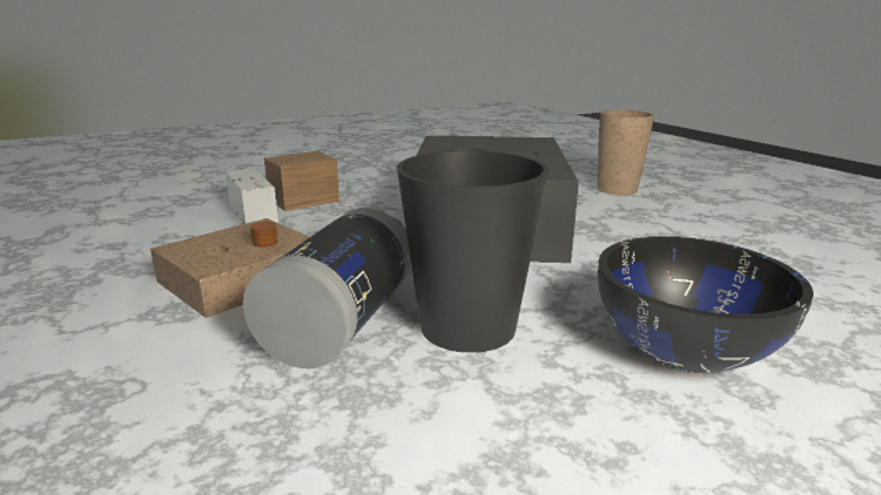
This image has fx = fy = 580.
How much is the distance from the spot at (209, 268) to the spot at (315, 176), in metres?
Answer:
0.22
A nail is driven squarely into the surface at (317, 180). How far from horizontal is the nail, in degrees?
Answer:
0
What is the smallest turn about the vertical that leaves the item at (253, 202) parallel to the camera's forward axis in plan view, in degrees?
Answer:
29
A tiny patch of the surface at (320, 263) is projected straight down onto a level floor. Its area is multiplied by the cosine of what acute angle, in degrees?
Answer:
21
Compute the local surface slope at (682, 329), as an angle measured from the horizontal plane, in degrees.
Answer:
82
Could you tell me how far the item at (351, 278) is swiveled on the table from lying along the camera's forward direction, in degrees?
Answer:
17
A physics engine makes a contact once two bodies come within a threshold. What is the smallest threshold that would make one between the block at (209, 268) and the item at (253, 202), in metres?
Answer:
0.06
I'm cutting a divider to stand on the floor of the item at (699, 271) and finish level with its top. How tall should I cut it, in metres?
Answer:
0.05
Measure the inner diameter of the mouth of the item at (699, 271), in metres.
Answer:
0.10
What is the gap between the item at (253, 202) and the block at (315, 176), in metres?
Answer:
0.01
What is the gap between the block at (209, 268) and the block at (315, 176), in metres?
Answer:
0.10
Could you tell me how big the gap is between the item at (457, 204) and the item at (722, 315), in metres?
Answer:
0.04
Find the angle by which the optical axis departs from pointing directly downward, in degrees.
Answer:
68
